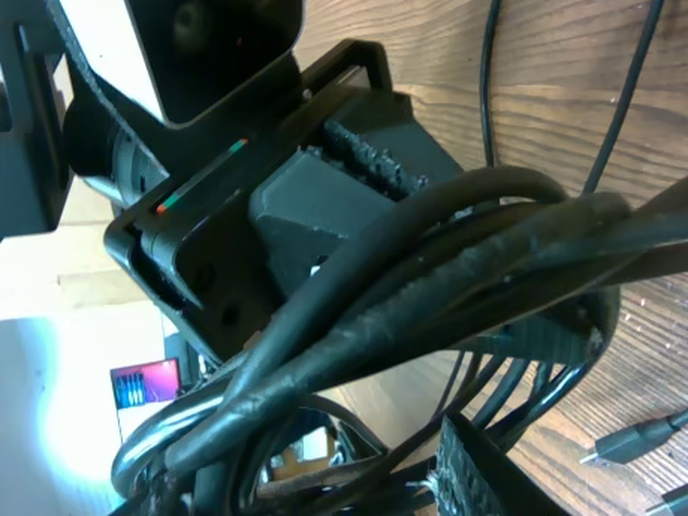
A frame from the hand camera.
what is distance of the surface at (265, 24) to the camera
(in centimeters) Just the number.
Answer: 11.1
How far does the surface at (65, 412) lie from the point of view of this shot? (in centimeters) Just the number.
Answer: 362.9
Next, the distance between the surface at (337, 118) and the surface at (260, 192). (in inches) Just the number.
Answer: 1.1
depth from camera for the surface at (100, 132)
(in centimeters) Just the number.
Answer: 18.0
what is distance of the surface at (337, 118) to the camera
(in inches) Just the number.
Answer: 4.9
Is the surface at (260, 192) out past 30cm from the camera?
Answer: nope
